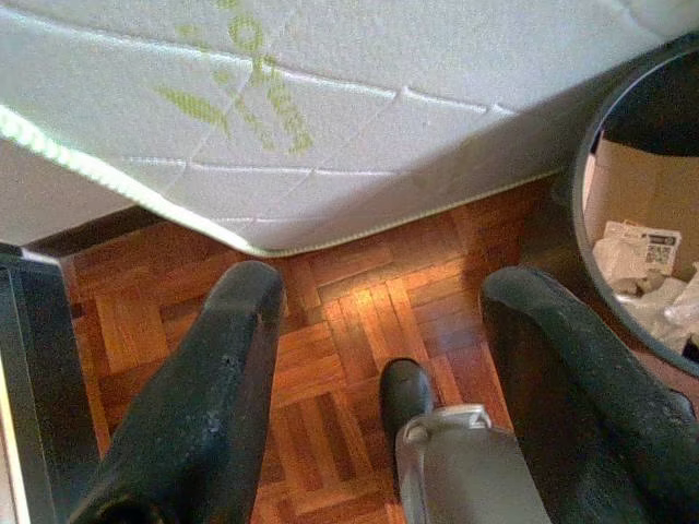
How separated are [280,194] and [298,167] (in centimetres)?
5.5

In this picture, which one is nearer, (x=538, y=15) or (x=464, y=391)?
(x=538, y=15)

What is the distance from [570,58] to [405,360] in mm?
435

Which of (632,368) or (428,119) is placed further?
(428,119)

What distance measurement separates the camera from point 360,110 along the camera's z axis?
32.0 centimetres

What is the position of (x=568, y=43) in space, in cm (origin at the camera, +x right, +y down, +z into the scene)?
(15.2, -15.7, 32.0)

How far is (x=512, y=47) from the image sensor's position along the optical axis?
0.987 feet

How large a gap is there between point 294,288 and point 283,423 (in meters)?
0.198

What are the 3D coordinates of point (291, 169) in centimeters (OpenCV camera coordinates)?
(-5.6, -7.8, 37.8)

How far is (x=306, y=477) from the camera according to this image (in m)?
0.640

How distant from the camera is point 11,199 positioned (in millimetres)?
542

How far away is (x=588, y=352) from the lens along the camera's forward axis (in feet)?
0.219

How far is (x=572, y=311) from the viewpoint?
0.075m

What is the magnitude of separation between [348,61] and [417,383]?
456mm

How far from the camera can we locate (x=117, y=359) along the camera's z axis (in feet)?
2.317

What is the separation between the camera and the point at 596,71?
37.7 centimetres

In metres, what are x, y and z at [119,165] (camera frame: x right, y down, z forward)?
(-0.158, -0.064, 0.295)

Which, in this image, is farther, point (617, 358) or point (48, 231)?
point (48, 231)

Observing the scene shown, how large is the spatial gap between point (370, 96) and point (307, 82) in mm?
54

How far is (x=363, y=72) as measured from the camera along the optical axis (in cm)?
27.4

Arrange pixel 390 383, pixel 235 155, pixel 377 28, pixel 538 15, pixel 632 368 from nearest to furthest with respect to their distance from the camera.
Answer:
pixel 632 368, pixel 377 28, pixel 538 15, pixel 235 155, pixel 390 383

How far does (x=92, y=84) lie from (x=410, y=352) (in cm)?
52.6

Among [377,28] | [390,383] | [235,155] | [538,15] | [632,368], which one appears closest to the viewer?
[632,368]
